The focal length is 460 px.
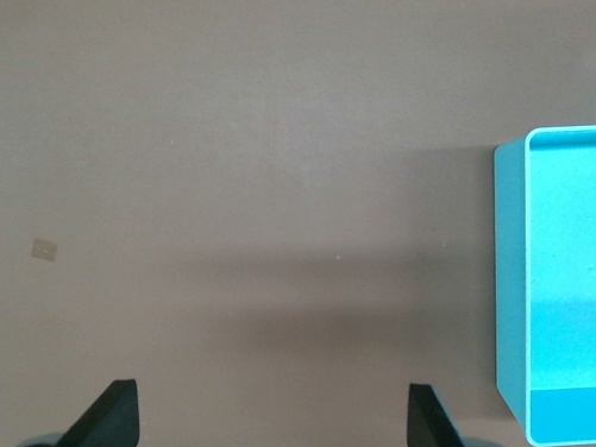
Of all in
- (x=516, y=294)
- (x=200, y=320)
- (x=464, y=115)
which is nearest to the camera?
(x=516, y=294)

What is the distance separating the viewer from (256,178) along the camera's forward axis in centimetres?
53.9

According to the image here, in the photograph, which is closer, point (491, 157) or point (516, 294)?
point (516, 294)

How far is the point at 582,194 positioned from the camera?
52.7cm

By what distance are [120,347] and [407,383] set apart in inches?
13.93

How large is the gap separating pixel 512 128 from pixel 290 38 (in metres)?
0.27

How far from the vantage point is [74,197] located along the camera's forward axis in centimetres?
54.9

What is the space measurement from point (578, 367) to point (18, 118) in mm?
733

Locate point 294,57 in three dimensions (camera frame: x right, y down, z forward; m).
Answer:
(-0.004, -0.189, 0.524)

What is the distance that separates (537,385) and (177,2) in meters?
0.62

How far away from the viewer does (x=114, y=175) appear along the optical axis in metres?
0.54

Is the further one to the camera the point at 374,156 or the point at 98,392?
the point at 98,392

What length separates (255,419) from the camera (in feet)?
1.86

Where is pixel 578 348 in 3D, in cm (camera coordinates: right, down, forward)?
(34.0, 15.2, 54.5)

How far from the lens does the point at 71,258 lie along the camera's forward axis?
0.56m

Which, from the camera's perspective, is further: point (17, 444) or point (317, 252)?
point (17, 444)

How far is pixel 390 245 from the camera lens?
1.777 ft

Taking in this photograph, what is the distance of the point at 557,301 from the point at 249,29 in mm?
482

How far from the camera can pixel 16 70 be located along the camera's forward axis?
1.759 feet

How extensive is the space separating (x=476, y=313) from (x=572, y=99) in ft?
0.89

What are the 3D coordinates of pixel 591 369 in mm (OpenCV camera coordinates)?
(358, 178, 547)

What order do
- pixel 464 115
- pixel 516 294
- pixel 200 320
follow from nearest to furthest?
pixel 516 294, pixel 464 115, pixel 200 320

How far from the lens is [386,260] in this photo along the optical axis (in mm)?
544
